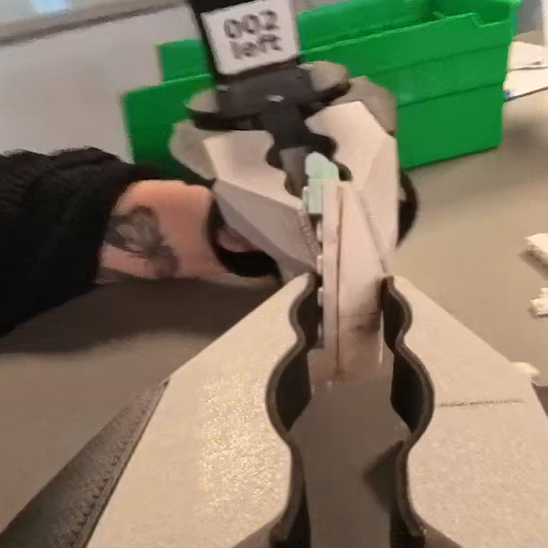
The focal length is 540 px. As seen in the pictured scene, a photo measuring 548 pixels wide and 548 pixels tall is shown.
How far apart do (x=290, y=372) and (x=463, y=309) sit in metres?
0.193

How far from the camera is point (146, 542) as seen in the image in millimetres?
69

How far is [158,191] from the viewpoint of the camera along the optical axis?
0.351 meters

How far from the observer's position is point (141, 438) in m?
0.087

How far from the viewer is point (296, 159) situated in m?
0.243

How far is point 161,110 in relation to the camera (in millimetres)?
396

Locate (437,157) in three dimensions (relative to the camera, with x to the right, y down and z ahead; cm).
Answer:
(13.4, -9.3, 43.0)

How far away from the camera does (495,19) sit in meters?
0.411

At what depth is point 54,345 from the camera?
0.340m

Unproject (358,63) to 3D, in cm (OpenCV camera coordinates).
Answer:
(6.2, -14.2, 38.3)

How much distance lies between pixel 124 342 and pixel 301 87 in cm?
17.4

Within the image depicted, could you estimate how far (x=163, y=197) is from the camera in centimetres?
34.7

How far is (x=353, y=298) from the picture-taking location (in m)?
0.130

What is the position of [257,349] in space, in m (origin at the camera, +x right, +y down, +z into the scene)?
(-0.002, 0.015, 0.106)
